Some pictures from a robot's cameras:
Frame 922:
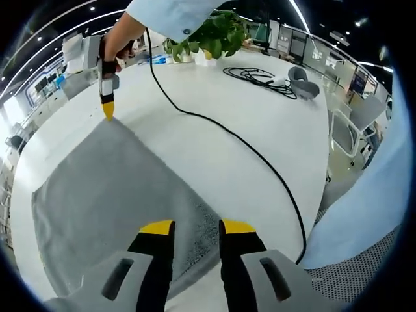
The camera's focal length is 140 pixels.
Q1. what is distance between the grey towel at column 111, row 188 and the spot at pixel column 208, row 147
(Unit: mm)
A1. ~172 mm

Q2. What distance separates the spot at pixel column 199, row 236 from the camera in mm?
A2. ~140 mm

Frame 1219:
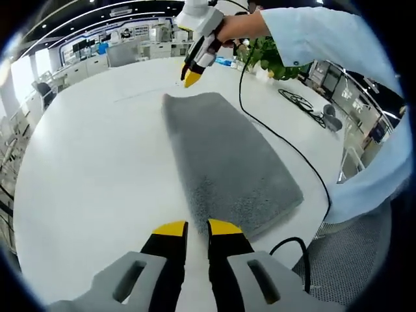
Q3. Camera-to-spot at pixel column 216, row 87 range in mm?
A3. ~464 mm

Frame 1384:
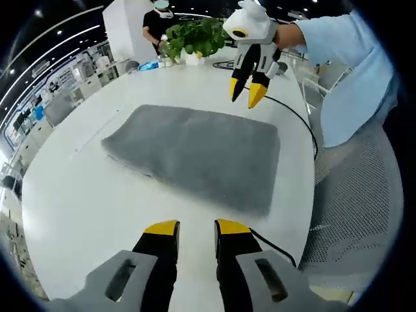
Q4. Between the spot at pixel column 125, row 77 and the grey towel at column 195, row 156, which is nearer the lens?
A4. The grey towel at column 195, row 156

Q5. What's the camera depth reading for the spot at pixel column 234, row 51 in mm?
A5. ~994 mm

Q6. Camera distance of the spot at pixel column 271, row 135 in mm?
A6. ~248 mm

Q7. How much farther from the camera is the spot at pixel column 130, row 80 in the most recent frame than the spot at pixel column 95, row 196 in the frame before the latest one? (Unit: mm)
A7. 464 mm

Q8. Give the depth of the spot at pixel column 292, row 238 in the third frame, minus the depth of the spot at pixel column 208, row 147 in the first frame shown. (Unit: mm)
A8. -85 mm

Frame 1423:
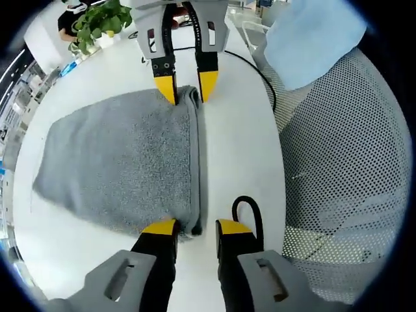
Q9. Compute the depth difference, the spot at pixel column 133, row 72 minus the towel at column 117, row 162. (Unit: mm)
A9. ~79 mm

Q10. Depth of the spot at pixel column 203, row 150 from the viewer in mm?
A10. ~149 mm

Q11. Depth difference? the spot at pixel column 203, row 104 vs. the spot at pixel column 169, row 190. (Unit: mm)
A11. ~43 mm

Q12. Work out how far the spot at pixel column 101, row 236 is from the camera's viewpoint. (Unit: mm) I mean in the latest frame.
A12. ~110 mm

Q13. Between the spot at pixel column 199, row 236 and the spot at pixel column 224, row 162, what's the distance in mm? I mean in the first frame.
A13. ~113 mm

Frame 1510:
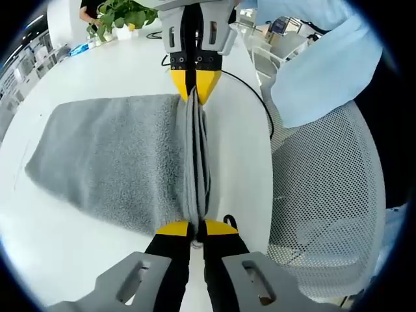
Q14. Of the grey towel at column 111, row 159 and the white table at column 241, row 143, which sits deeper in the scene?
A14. The white table

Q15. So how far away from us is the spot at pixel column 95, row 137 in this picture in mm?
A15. ~146 mm

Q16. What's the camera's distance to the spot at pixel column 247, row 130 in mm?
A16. ~219 mm

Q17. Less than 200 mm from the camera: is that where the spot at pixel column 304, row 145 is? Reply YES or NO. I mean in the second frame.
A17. NO

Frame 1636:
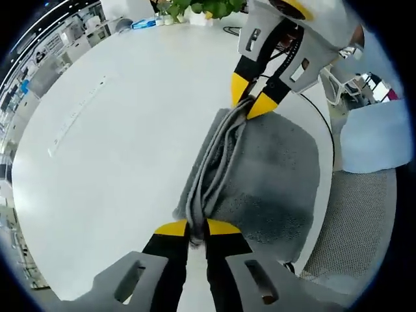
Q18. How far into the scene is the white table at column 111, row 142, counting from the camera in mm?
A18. ~192 mm

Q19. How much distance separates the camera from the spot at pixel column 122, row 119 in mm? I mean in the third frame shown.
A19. ~359 mm

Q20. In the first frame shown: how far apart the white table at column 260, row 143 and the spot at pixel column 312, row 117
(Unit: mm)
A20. ~250 mm

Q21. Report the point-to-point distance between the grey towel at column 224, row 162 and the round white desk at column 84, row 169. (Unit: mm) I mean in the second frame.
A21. ~265 mm

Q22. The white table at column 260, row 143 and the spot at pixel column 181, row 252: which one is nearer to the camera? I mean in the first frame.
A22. The spot at pixel column 181, row 252

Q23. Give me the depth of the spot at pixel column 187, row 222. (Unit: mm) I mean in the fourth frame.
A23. ~118 mm

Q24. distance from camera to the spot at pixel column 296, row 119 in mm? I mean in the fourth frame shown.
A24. ~161 mm

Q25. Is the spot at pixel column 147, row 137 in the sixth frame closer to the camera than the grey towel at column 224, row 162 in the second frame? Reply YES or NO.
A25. YES

